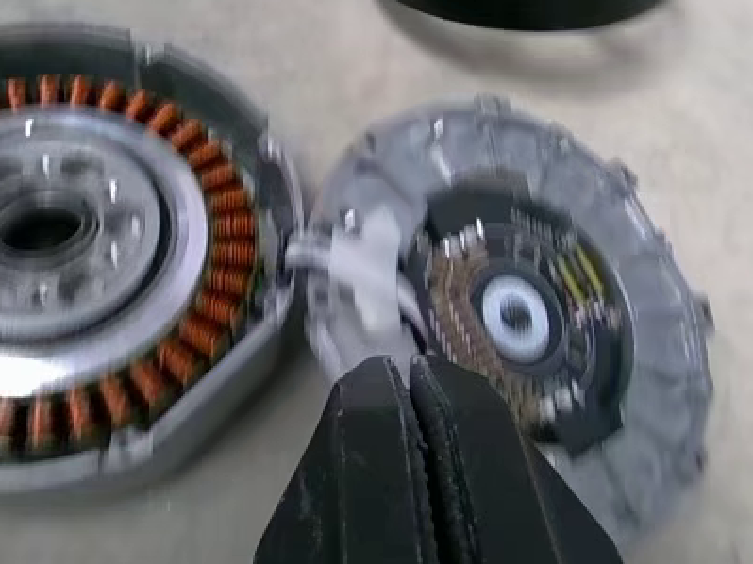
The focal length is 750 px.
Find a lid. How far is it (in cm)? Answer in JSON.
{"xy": [531, 317], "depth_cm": 14.0}
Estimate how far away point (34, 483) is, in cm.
10.7
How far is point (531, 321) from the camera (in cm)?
13.9
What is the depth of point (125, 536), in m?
0.125
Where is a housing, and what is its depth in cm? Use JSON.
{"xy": [21, 246], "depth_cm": 13.1}
